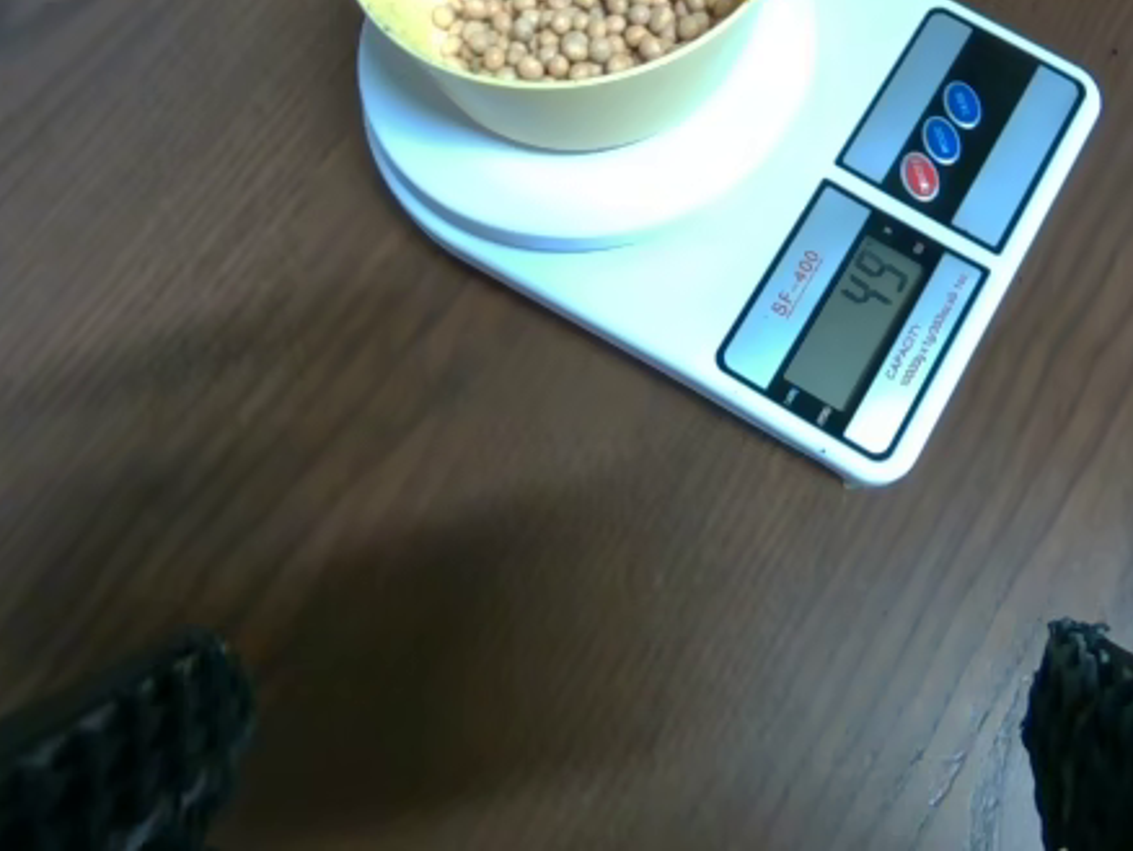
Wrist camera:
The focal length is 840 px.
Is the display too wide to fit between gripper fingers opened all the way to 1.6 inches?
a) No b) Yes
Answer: a
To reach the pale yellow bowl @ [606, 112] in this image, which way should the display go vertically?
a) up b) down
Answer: a
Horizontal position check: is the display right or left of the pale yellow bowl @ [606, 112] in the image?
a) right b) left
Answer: a
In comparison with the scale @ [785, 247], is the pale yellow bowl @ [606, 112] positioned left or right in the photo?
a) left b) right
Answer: a
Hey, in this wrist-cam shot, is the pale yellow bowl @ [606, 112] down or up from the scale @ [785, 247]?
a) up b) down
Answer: a
